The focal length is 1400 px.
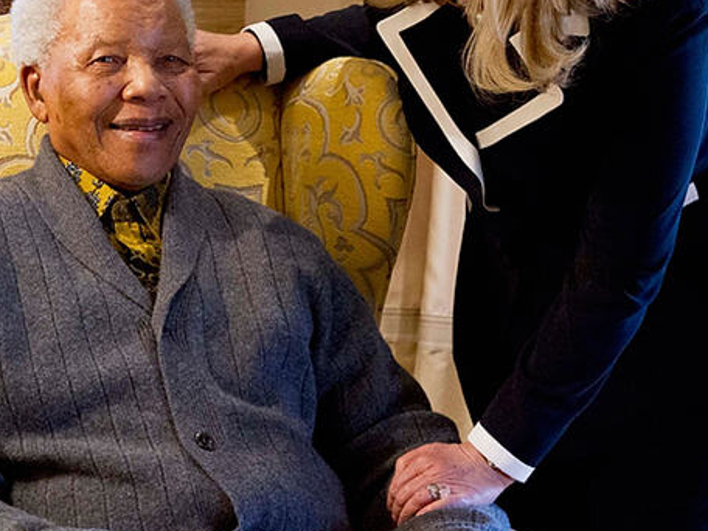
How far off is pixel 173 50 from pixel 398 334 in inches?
48.4

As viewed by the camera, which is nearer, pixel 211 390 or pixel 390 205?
pixel 211 390

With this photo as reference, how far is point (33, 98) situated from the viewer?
1725 millimetres

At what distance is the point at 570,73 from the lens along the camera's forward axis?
5.26 feet

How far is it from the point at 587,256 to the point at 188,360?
1.57ft

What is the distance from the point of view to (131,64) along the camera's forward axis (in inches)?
65.2

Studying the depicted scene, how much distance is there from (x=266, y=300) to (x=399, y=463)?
0.84 ft

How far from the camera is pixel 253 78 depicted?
1.99 metres

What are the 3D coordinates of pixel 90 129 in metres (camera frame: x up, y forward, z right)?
(0.16, 1.66, -0.31)

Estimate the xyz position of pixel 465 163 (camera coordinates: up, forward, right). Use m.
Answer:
(0.13, 1.75, 0.14)

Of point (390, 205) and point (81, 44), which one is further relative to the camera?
point (390, 205)

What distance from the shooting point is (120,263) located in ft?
5.39

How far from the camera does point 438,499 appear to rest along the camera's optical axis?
62.9 inches

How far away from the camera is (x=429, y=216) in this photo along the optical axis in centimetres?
276

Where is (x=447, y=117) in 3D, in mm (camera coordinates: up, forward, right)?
(188, 1762, 119)

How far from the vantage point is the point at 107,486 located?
1551 mm

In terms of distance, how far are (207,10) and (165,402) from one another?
65.8 inches

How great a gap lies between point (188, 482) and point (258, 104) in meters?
0.65

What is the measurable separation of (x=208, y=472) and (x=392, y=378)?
320 millimetres

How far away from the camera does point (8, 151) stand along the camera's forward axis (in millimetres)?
1847
